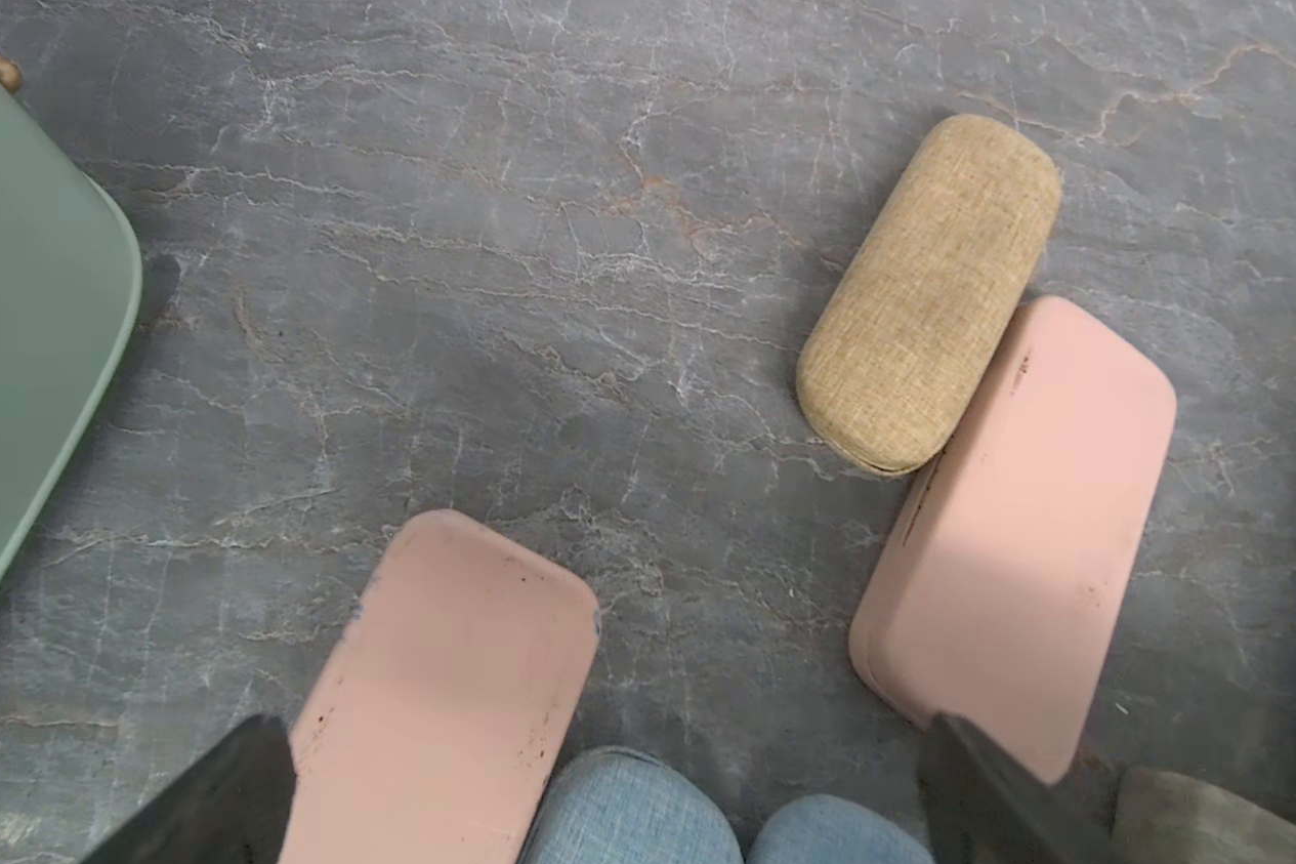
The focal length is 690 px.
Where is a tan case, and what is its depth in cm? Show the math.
Location: (929, 291)
Edges: (857, 254), (1002, 334)
Size in the image = sqrt((1002 - 857)^2 + (334 - 254)^2) = 166 px
True size ≈ 5.9 cm
Distance = focal length * true size / size in the image = 690 * 5.9 / 166 = 24.5 cm
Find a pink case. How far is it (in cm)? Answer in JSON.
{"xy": [1026, 518], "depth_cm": 24.1}
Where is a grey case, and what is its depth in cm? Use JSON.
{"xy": [1218, 847], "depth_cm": 21.7}
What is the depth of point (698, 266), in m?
0.28
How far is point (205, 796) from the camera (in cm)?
7.6
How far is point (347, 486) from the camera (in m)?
0.23
